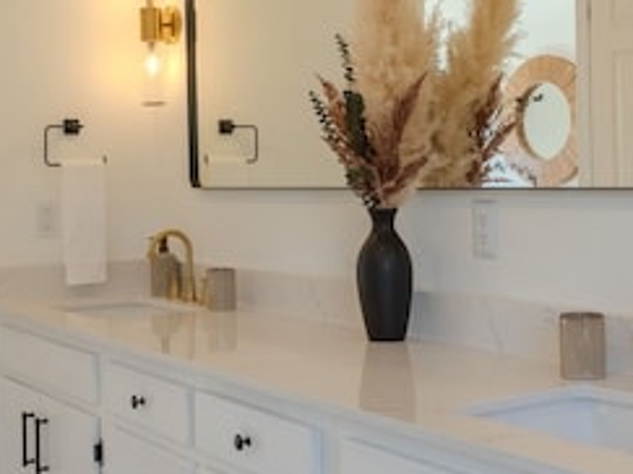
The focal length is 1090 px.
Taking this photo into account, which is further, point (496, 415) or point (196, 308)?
point (196, 308)

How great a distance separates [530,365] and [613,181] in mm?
402

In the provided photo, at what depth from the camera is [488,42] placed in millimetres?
2308

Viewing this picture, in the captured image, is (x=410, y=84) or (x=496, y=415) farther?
(x=410, y=84)

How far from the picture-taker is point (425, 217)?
2.56 meters

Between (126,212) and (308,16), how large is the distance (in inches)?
43.1

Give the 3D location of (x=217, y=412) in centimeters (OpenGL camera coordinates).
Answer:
(-20, -35, -222)

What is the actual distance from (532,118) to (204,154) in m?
1.44

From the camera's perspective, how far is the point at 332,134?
8.25 ft

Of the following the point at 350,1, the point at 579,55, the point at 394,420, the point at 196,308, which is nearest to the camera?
the point at 394,420

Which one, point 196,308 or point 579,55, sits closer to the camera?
point 579,55

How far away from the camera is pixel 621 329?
2068mm

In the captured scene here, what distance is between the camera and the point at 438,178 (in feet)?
8.01

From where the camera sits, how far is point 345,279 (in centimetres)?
285

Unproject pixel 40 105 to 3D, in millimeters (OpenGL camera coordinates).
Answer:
(-893, 426, -3504)

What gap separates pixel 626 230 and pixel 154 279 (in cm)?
180

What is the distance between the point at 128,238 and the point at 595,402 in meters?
2.10

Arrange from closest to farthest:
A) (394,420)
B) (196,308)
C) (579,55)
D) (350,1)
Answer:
(394,420), (579,55), (350,1), (196,308)

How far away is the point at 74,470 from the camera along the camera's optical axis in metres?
2.88

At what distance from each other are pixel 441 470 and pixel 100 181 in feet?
6.96

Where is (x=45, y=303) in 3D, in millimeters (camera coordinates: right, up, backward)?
(-849, -206, -3428)

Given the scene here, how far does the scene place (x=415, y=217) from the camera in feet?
8.51

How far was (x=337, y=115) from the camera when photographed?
2447mm
